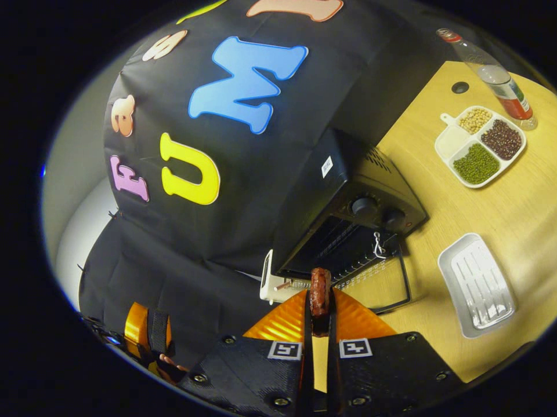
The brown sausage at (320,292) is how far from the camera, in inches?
I'd estimate 3.8 in.
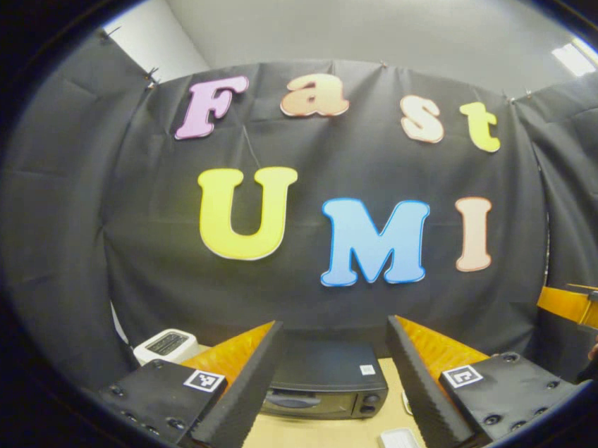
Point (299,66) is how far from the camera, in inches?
I'd estimate 27.4 in.
